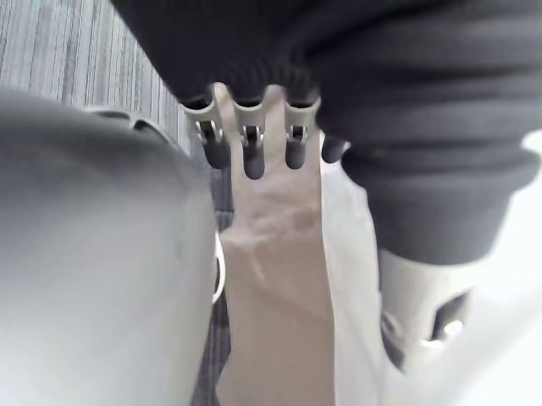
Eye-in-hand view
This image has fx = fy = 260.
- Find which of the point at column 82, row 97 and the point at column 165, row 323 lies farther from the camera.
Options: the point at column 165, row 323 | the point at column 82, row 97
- the point at column 82, row 97
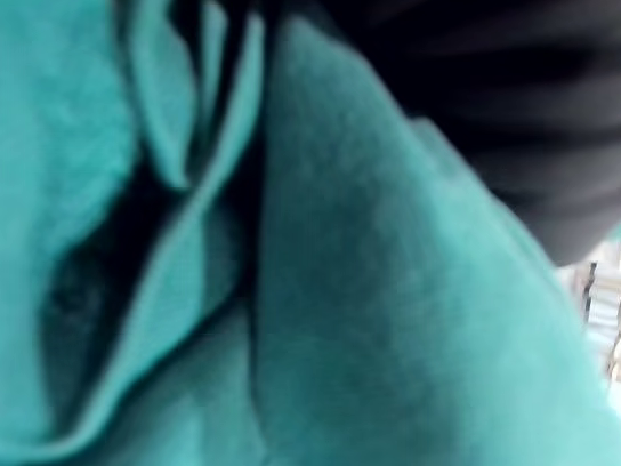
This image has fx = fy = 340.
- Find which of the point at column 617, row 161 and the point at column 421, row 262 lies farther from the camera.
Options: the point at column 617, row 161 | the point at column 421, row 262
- the point at column 617, row 161
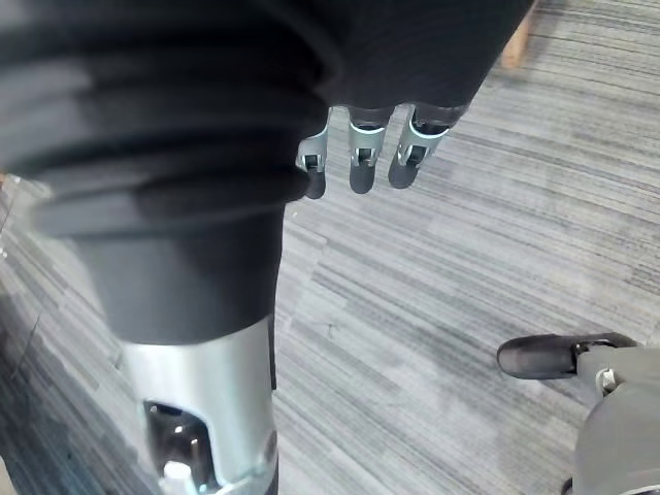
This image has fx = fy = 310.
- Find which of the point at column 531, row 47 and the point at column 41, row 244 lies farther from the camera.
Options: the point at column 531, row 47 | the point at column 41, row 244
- the point at column 41, row 244
